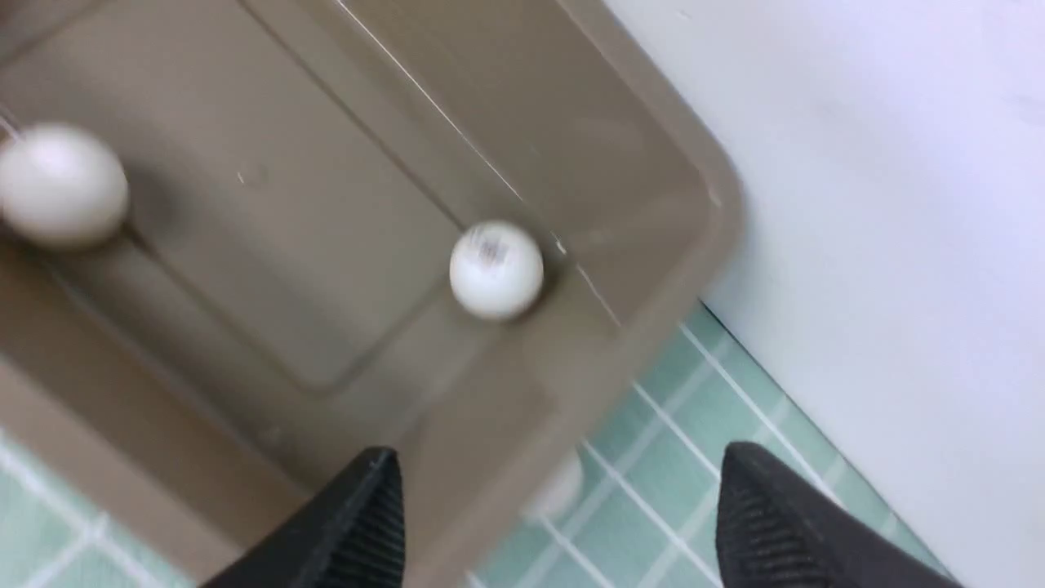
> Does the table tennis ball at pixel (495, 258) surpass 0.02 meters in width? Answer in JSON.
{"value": true}
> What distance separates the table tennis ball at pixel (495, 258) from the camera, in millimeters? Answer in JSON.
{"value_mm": 317}
